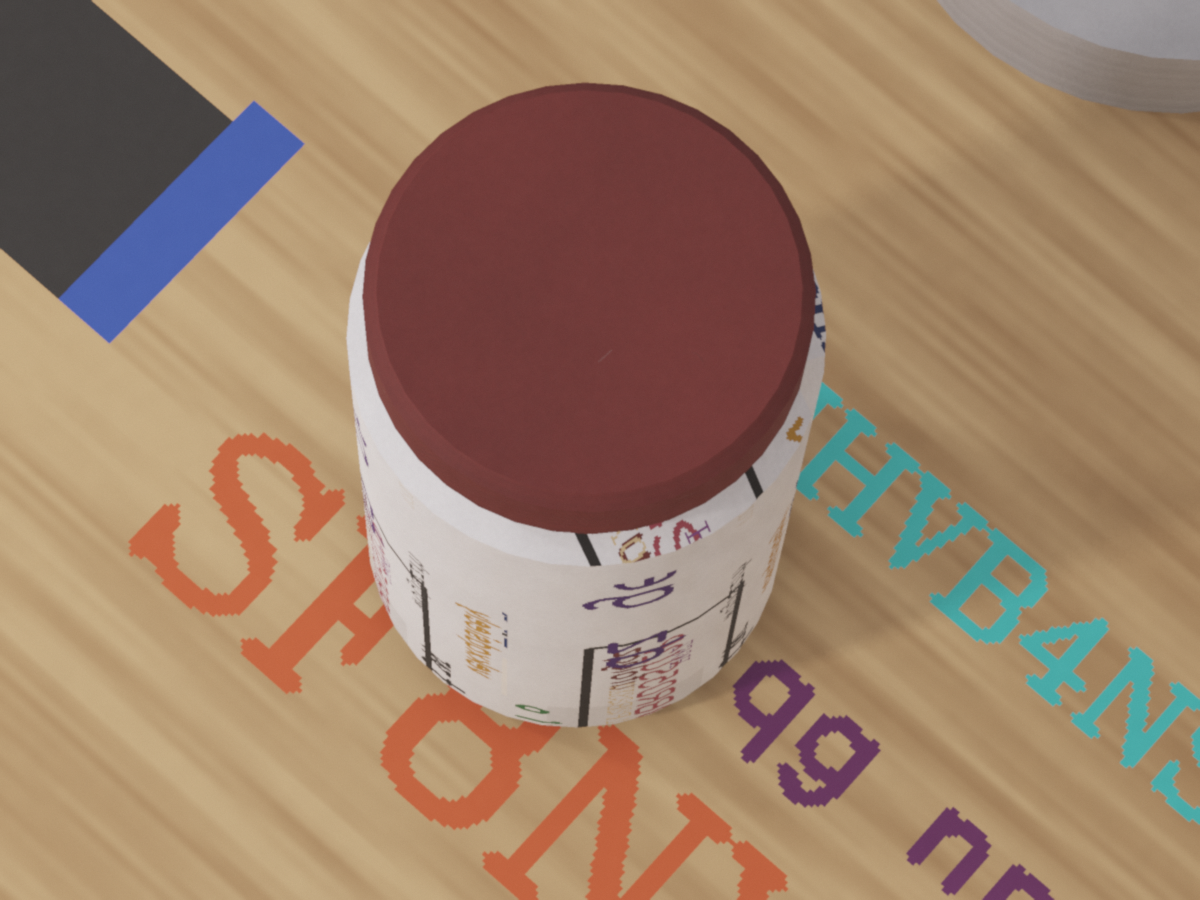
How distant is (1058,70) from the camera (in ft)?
2.369

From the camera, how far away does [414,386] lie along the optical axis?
1.905ft

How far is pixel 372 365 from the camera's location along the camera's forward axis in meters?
0.589

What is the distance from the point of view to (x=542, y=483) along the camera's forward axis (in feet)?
1.893

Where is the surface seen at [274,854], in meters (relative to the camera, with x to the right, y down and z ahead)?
(-0.053, 0.065, 0.688)

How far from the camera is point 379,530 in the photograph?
2.123 feet

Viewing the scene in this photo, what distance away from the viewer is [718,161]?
591 mm

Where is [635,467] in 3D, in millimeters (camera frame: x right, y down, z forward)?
(5, 2, 578)

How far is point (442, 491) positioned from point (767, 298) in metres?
0.053

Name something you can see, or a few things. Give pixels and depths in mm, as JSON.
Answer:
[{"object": "jar", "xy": [582, 399], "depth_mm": 581}]

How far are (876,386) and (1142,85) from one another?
6.8 centimetres

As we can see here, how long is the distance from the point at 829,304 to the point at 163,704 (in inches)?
5.13

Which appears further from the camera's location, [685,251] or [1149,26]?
[1149,26]

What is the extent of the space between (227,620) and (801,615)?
0.094 metres

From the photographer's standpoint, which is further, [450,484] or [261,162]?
[261,162]

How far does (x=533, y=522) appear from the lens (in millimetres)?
587

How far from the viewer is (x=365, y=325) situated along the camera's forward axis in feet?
1.919

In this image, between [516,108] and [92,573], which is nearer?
[516,108]
